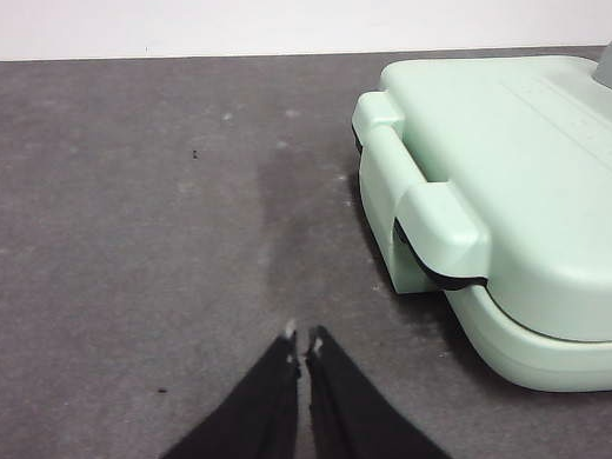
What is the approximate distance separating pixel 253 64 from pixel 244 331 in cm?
44.9

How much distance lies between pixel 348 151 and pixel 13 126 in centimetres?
30.8

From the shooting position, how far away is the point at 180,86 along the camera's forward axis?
1.919ft

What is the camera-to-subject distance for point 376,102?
1.125 feet

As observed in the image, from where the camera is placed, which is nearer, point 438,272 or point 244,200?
point 438,272

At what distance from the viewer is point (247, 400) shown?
0.291ft

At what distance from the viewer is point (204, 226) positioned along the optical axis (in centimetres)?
36.3

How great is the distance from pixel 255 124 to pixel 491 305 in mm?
330

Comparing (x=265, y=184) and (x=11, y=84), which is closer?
(x=265, y=184)

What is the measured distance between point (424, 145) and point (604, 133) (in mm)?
92

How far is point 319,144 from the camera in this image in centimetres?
46.9

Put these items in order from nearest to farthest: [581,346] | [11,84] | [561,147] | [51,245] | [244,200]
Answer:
[581,346] < [561,147] < [51,245] < [244,200] < [11,84]

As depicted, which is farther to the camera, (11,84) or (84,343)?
(11,84)

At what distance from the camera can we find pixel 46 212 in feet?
1.226

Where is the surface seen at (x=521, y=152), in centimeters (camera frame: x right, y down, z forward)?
(10.8, -3.8, 26.7)

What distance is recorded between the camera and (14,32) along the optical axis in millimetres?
625

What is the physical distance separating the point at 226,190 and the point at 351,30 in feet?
1.239

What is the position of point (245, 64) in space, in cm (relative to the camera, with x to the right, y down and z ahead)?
(-7.4, -20.3, 65.0)

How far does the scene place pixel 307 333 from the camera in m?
0.282

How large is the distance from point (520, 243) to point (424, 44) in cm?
55.8

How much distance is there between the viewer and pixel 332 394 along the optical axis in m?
0.090

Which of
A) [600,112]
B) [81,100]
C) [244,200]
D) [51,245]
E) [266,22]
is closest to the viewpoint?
[600,112]

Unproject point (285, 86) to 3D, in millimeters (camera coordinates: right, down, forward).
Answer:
(-23, -158, 588)
